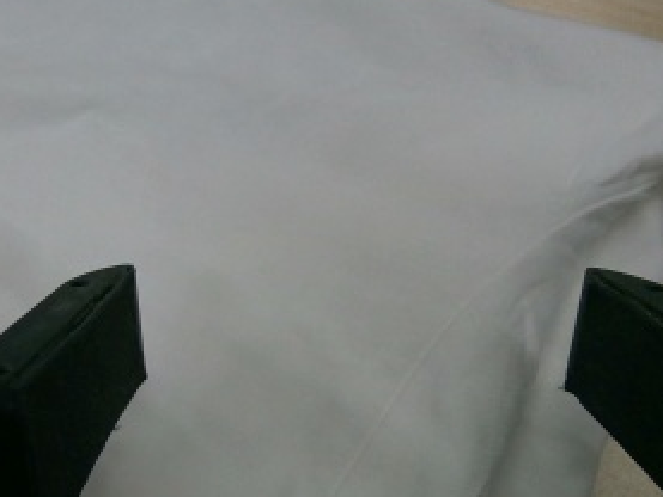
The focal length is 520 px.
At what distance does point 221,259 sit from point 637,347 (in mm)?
97

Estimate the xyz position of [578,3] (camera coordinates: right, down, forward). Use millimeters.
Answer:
(89, -89, 192)

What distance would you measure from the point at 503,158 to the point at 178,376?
0.109m

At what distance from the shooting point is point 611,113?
6.39 inches

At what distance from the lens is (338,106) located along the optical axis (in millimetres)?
166

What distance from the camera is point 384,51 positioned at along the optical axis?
18.0 cm

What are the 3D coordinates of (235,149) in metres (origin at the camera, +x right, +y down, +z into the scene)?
(-0.029, -0.030, 0.156)

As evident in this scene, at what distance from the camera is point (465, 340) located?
0.128 meters

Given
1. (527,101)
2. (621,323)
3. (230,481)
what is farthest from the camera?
(527,101)

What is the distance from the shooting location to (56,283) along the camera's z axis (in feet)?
0.432

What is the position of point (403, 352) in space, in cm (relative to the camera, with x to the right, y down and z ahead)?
(1.7, 2.5, 12.6)

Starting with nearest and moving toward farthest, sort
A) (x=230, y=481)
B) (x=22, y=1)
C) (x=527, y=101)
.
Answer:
(x=230, y=481) → (x=527, y=101) → (x=22, y=1)

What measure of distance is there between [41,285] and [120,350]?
6.4 centimetres

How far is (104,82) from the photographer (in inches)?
6.60

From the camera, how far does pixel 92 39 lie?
178 millimetres

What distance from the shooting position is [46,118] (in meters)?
0.160

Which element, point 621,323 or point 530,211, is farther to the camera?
point 530,211

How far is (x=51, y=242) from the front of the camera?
13.8 centimetres

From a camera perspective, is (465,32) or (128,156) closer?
(128,156)

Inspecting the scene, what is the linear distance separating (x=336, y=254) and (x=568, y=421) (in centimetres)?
6.7

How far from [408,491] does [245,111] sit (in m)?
0.116

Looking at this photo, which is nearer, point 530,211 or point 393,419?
point 393,419

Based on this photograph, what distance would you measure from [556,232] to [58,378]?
0.410 feet
